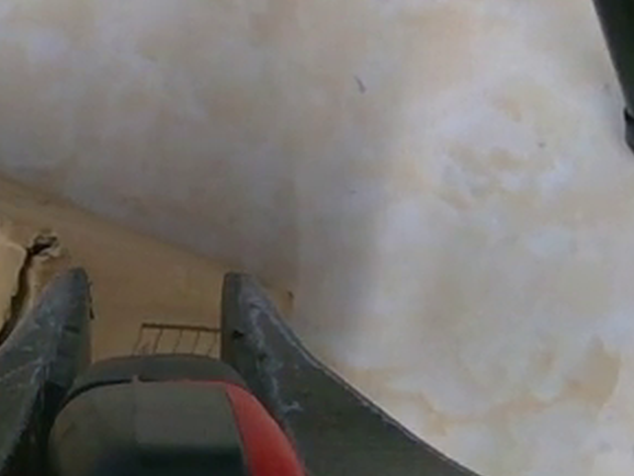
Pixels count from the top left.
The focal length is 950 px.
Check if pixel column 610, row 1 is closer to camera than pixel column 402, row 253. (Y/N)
Y
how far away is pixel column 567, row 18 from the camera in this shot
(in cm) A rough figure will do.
34 centimeters
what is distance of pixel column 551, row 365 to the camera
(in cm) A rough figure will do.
32 centimeters
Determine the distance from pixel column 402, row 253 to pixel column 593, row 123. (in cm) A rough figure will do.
8 centimeters
